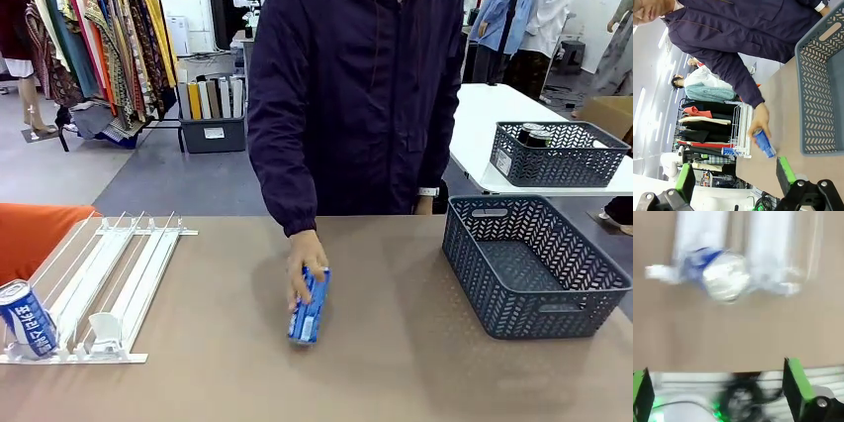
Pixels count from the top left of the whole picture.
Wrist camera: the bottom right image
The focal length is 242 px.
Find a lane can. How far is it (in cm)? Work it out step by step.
Position in the image: (720, 271)
Edges: (706, 292), (727, 250)
Size in pixels = sqrt((727 - 706)^2 + (292 - 250)^2) = 47 px
True size ≈ 4.4 cm
Distance = focal length * true size / size in pixels = 242 * 4.4 / 47 = 22.7 cm
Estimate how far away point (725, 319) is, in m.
0.390
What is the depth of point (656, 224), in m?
0.327
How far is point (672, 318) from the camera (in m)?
0.365
